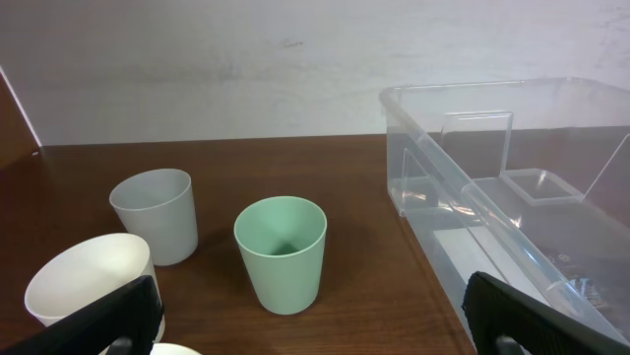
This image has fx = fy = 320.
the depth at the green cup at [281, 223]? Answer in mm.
Around 305 millimeters.
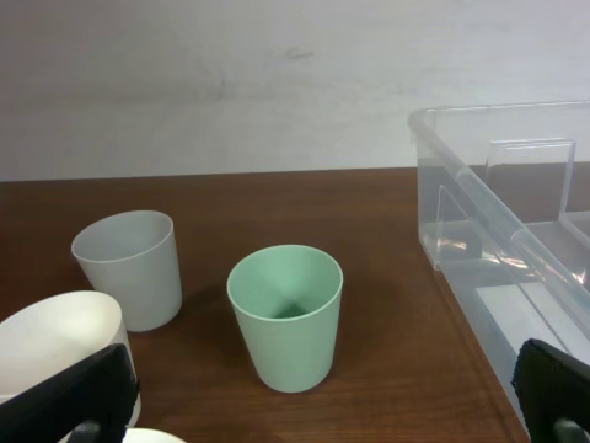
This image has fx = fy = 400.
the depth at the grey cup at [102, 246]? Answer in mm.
Around 339 millimeters.
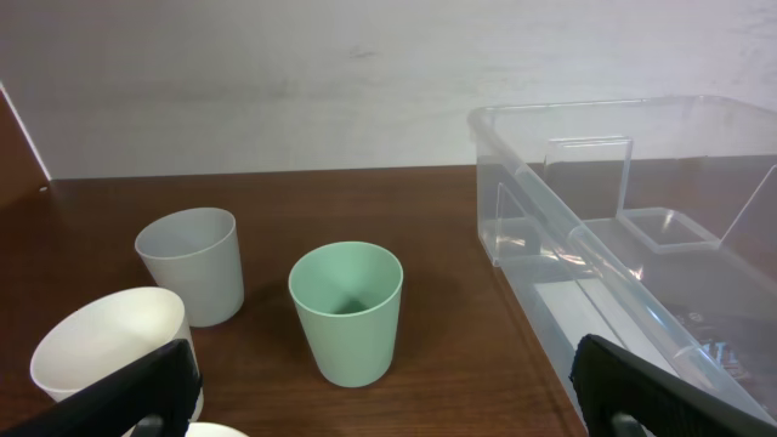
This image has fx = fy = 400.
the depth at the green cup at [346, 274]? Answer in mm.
Around 305 millimeters.
